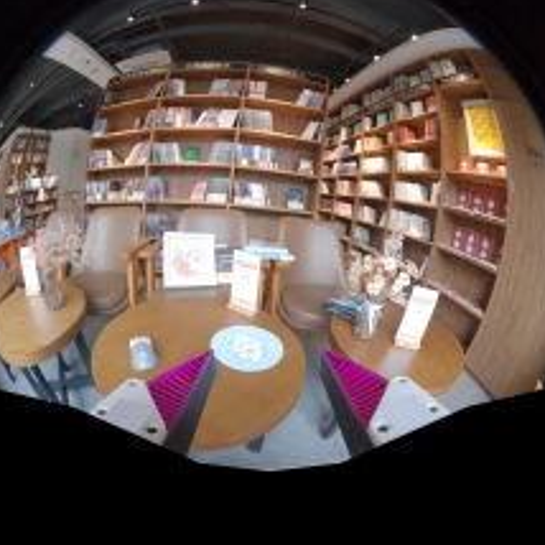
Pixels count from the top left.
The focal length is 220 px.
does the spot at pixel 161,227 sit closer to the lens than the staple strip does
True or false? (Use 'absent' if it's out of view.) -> absent
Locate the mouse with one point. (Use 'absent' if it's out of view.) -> 143,355
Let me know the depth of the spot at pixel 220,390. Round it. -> ~0.43m
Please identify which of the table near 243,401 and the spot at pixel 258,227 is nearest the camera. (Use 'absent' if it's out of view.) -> the table near 243,401
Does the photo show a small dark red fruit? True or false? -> false
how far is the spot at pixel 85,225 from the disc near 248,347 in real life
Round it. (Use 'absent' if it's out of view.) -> ~2.38m
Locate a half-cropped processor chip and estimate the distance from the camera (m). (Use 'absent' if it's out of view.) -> absent
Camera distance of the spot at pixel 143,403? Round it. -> ~0.08m
